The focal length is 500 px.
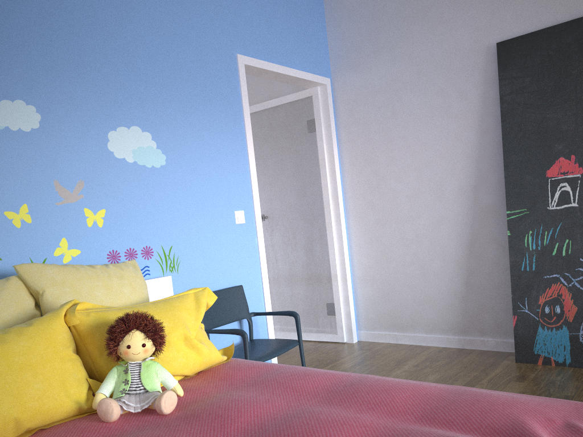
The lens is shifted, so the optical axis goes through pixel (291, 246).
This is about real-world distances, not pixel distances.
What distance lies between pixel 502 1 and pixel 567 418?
2.83 metres

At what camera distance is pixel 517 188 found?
313 centimetres

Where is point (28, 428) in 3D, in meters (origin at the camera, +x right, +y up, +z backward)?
(-0.78, -0.54, -1.49)

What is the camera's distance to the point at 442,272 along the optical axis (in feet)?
11.9

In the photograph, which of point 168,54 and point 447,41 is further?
point 447,41

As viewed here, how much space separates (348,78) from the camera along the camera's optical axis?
13.0 ft

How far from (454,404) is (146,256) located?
5.82 ft

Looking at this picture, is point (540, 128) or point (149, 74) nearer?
point (149, 74)

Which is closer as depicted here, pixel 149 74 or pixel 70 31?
pixel 70 31

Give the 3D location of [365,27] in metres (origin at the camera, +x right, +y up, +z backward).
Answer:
(0.56, 1.66, -3.81)

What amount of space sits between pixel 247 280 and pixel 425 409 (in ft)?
6.31

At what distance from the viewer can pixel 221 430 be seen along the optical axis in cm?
139

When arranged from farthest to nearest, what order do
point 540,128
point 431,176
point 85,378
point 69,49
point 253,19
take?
point 431,176
point 253,19
point 540,128
point 69,49
point 85,378

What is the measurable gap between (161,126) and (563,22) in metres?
2.41

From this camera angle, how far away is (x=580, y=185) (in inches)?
114

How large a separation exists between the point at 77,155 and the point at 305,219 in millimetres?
2159

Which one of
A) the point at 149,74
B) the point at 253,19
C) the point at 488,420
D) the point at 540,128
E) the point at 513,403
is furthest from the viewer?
the point at 253,19

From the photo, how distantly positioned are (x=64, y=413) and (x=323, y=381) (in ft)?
2.71

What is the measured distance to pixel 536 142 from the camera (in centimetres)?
306

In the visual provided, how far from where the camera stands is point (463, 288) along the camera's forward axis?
354 centimetres

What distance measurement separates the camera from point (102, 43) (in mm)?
2505

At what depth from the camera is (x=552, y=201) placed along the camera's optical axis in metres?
3.00

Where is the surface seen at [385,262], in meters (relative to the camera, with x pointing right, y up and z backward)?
(0.73, -0.13, -3.91)
